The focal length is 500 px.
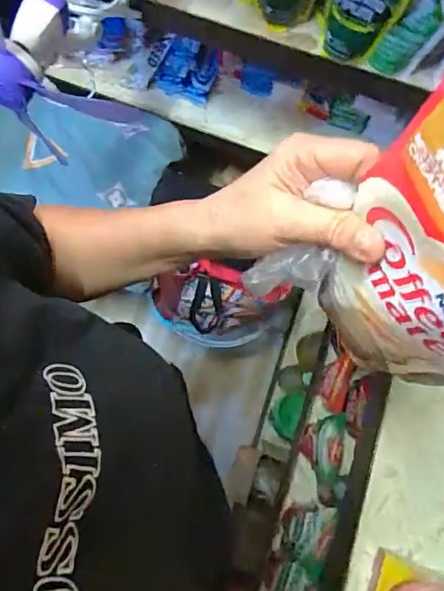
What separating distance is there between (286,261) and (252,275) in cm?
2.4

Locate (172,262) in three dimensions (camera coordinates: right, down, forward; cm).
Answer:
(-3.6, -2.6, 35.4)

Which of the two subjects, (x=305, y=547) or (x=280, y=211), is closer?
(x=280, y=211)

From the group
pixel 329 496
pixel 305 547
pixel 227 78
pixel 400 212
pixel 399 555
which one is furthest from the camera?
pixel 227 78

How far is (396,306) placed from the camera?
256 millimetres

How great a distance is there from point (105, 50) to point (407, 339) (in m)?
0.898

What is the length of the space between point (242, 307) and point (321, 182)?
2.265ft

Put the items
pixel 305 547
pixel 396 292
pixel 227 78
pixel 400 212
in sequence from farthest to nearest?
pixel 227 78 > pixel 305 547 > pixel 396 292 > pixel 400 212

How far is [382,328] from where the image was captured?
0.915 ft

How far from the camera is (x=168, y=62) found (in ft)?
3.090

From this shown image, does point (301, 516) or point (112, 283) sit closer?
point (112, 283)

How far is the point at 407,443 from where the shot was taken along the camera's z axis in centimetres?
56.9

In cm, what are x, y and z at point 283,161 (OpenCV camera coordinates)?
(3.3, -7.5, 26.6)

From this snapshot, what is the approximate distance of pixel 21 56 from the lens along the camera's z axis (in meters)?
0.453

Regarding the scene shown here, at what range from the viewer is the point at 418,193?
210 millimetres

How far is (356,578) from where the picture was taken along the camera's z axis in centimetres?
53.8

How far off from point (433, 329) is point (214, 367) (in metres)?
1.148

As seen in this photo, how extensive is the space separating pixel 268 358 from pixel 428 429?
30.50 inches

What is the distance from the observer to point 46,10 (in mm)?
471

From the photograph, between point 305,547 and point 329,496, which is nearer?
point 305,547

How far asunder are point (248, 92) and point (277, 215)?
0.762 m

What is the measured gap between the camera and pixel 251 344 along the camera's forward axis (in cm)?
134.1

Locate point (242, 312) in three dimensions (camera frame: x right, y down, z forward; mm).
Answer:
(34, 23, 960)
